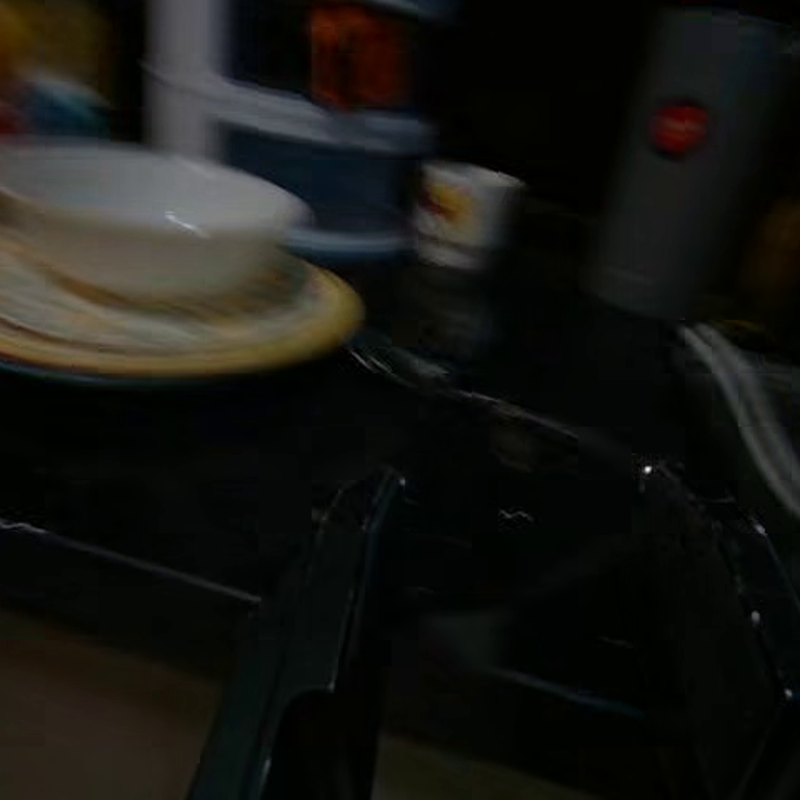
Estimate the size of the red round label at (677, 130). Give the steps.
Actual size ≈ 4.3 cm
Opposite edges: (650, 130), (705, 130)
Size in the image = 705 - 650 = 55 px
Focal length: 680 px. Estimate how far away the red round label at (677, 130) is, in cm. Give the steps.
Depth = focal length · actual size / size in the image = 680 · 4.3 / 55 = 53.2 cm
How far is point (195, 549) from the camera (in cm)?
21.0
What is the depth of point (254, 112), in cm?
51.4
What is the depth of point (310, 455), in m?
0.25
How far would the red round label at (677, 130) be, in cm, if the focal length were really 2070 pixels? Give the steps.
Depth = focal length · actual size / size in the image = 2070 · 4.3 / 55 = 161.8 cm
